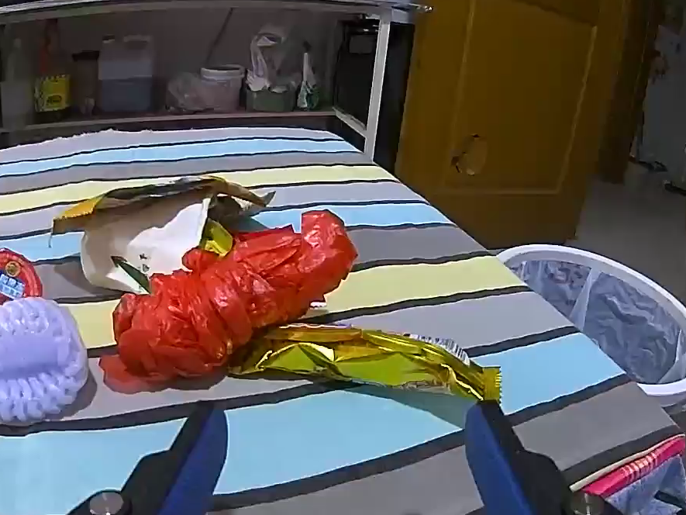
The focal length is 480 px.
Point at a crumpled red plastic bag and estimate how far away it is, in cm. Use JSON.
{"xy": [235, 299], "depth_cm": 20.2}
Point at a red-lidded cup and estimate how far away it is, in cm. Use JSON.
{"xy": [4, 281], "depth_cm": 21.3}
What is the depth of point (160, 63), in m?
1.206
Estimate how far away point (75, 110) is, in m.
1.113
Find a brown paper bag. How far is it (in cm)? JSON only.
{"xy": [149, 233], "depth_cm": 25.3}
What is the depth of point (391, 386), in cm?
22.6
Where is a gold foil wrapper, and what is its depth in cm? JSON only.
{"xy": [374, 361], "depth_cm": 20.8}
